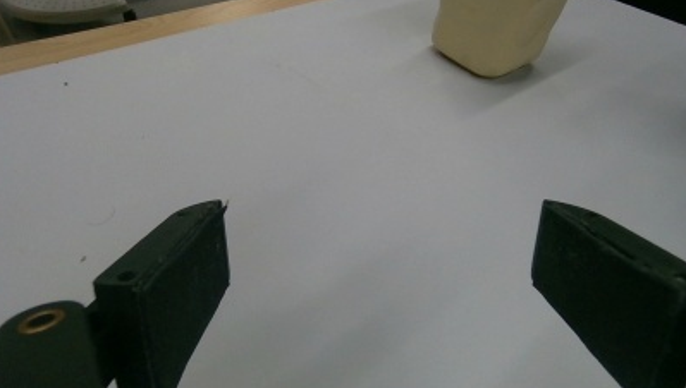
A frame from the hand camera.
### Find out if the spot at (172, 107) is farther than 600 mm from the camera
no

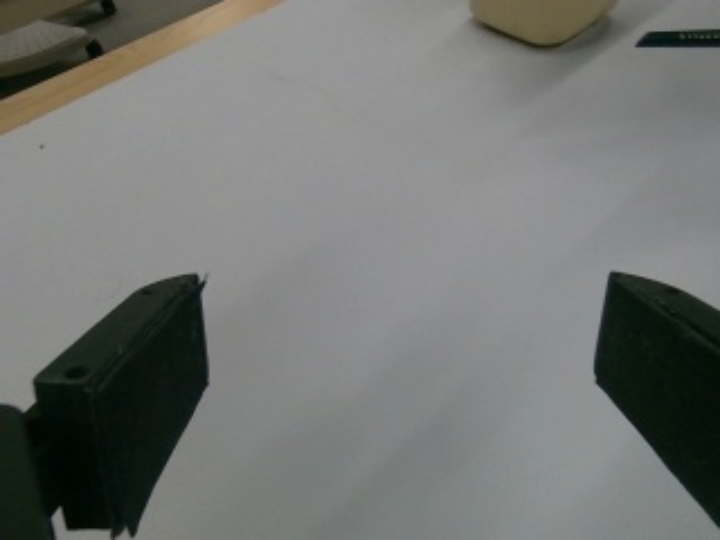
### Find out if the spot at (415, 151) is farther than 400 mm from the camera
no

